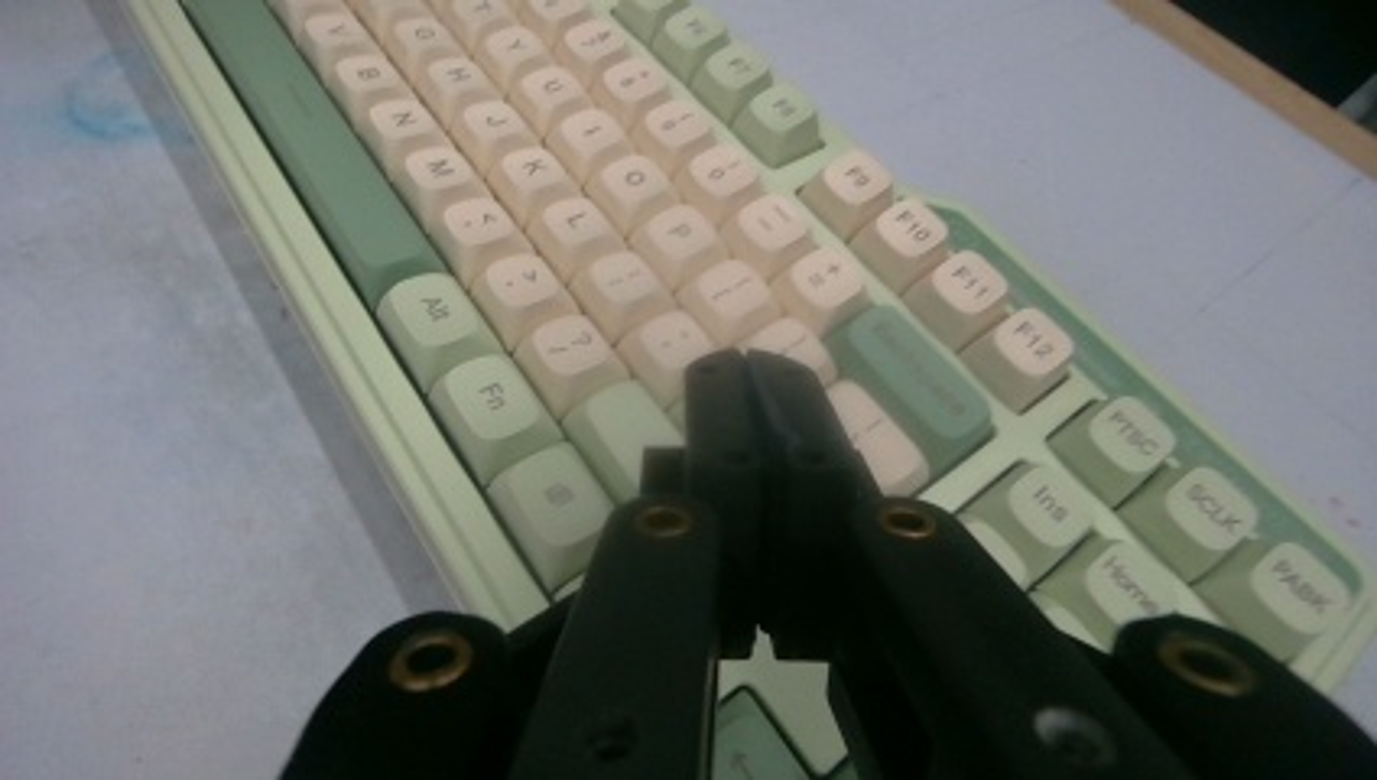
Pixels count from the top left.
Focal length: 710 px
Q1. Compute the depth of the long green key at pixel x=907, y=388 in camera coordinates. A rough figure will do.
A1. 14 centimetres.

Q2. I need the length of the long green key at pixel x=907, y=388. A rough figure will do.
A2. 4 centimetres.

